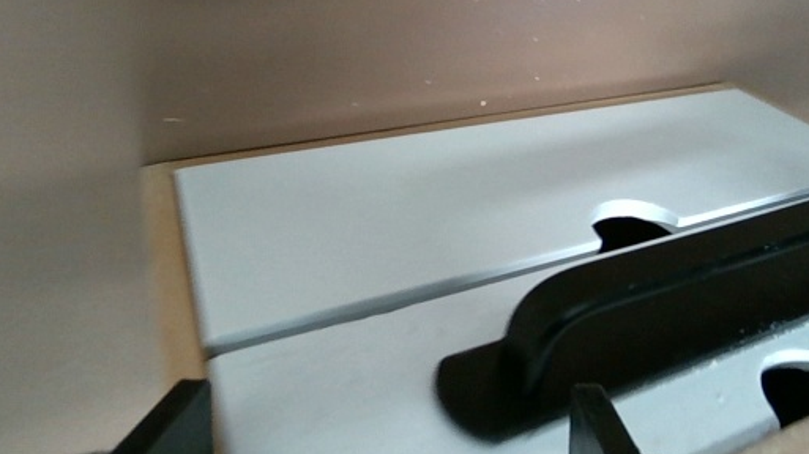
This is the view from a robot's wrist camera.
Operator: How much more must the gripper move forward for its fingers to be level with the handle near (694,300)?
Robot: 3.1 cm from the fingertips.
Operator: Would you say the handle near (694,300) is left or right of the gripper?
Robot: Right, as far as I can tell.
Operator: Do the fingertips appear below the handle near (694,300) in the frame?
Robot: Yes.
